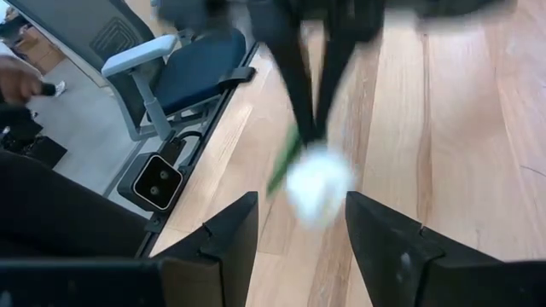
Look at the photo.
what depth is the chair at (x=183, y=72) at
(in millimeters) A rough figure will do. 1200
Pixel (x=525, y=238) vs pixel (x=394, y=277): is the first one nearer the camera? Write 1 for yes and 0 for no. 0
For this image, determine the depth of pixel (x=411, y=165). (in millimeters) A rough figure will do. 206
What's the z-distance of pixel (x=503, y=195) from the camera in millimeters? A rough figure will do. 170
How much distance lies between the chair at (x=183, y=72) and pixel (x=394, y=277), point to point in millimeters? A rough figure will do. 1270
Note to self: check how much farther pixel (x=133, y=107) is from the camera than pixel (x=187, y=292). (in millimeters) A rough figure will do. 1066
How far is pixel (x=513, y=129) from where the picture was taken in millimeters? A rough figure will do. 192
